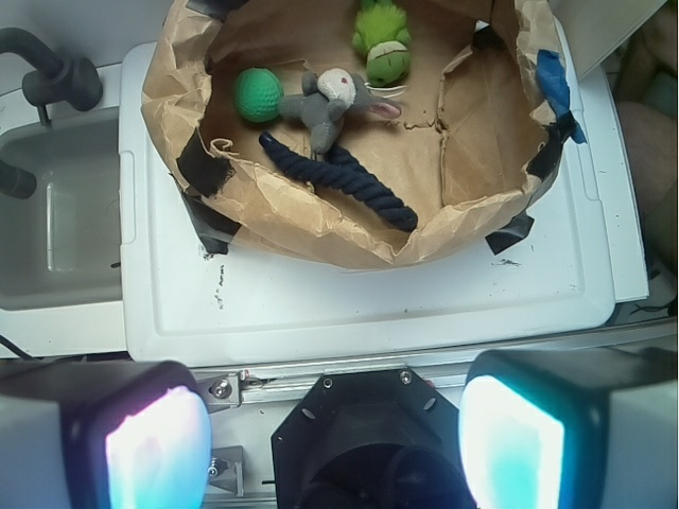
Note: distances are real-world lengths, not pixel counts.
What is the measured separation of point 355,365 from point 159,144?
0.214m

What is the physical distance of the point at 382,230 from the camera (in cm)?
26.1

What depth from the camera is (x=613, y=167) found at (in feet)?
0.975

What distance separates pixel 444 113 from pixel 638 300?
24.3cm

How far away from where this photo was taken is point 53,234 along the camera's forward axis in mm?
399

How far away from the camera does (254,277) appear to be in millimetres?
296

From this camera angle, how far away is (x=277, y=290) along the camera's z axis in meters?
0.294

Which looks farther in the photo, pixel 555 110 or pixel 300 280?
pixel 300 280

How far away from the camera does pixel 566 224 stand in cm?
29.4

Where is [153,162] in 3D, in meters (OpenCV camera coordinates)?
(-0.152, -0.087, 0.309)

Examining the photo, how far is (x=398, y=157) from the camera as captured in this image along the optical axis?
0.291 meters

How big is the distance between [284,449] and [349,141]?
25.0 centimetres

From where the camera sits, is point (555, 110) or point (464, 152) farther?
point (464, 152)

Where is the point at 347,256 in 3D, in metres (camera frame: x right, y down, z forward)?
(0.012, -0.002, 0.171)

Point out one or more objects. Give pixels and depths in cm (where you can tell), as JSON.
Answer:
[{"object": "rope", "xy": [345, 182]}, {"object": "sink", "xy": [58, 212], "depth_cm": 40.1}]

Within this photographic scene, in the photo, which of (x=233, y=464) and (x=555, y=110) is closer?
(x=555, y=110)

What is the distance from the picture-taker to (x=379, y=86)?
11.60 inches

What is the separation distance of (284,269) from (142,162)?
0.163 m
